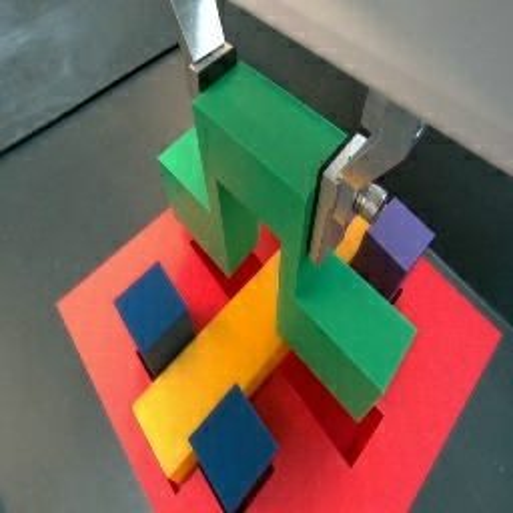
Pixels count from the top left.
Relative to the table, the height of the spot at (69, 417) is 0.0 cm.
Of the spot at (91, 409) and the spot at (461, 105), the spot at (461, 105) is higher.
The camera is 26.4 cm above the table.
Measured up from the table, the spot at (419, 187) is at 3.9 cm.
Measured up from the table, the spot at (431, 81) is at 22.4 cm.
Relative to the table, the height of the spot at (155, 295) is 10.8 cm.
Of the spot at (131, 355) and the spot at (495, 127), the spot at (131, 355) is lower.
